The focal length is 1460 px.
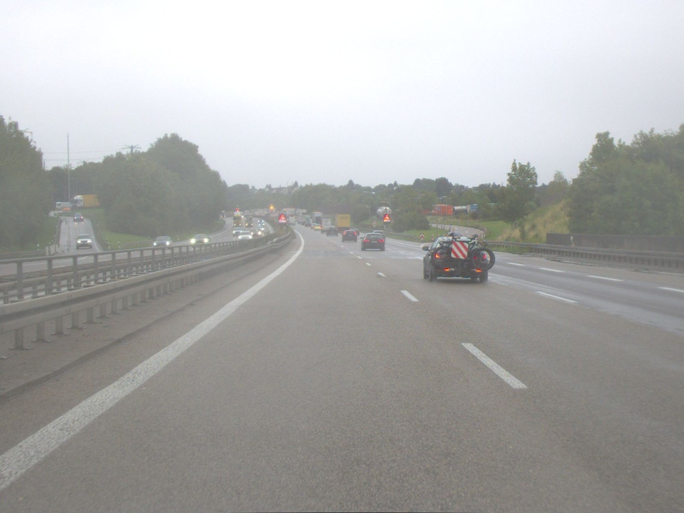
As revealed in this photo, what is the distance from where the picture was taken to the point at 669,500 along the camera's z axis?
344 inches

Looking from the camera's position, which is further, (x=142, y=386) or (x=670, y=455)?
(x=142, y=386)

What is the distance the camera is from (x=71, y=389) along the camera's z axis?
14.9 m

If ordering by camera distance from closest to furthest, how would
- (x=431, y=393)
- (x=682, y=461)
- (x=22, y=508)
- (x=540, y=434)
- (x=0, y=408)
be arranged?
(x=22, y=508) → (x=682, y=461) → (x=540, y=434) → (x=0, y=408) → (x=431, y=393)

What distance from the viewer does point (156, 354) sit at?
1917 cm

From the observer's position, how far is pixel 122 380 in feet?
51.9

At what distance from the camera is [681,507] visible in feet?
28.1

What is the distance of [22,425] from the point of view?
12013 millimetres

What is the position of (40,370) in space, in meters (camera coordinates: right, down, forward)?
(-3.28, 1.24, 15.96)

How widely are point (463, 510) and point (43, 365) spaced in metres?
9.31

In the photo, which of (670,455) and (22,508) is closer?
(22,508)

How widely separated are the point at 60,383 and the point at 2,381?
0.65m

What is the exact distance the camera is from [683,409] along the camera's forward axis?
44.4 ft

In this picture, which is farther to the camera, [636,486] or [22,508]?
[636,486]

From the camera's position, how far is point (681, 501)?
869 cm

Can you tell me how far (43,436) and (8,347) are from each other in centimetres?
547

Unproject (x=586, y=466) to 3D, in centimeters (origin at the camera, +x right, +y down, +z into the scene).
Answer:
(167, 142, 999)

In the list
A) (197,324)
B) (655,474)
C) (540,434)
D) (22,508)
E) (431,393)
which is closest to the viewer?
(22,508)

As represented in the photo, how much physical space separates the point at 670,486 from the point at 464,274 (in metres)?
34.3

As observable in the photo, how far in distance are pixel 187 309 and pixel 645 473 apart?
1987 cm

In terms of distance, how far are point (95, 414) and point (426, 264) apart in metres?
31.6

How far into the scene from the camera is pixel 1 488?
894 centimetres

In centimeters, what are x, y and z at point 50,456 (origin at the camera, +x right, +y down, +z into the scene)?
(-204, 139, 1026)
